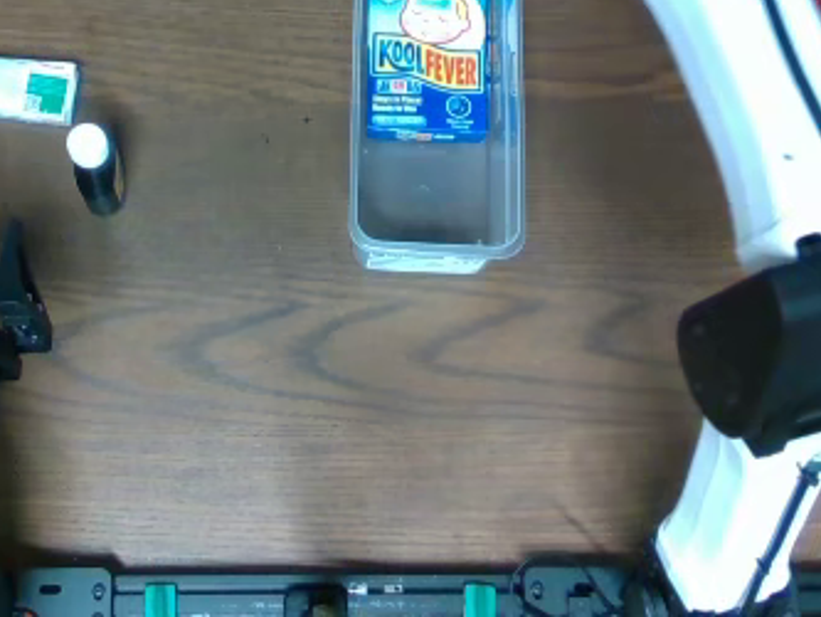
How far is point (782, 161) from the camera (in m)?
0.468
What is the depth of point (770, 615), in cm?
67.2
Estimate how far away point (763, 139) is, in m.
0.474
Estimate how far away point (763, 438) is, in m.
0.517
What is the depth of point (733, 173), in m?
0.502
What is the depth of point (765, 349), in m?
0.468
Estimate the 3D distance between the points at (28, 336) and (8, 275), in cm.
4.4
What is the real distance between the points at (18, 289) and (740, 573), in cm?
45.2
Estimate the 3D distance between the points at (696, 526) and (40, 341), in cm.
41.2
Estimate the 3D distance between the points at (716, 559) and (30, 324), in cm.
42.4
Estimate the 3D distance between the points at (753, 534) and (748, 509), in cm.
2.9
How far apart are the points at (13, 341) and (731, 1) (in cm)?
47.3
